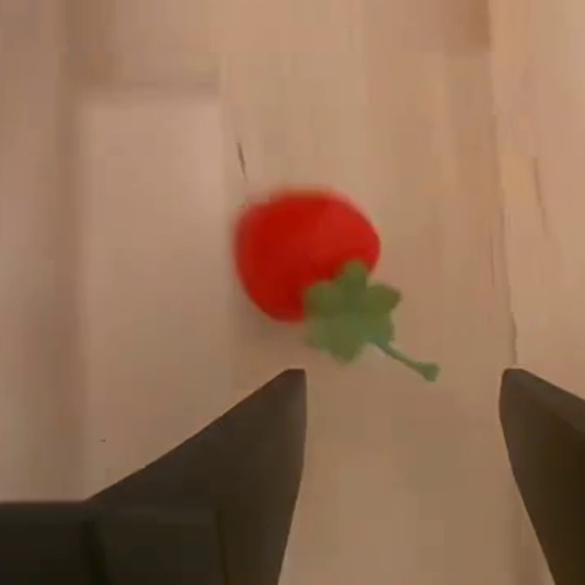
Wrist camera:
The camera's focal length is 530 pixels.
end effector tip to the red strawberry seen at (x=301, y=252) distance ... 5 cm
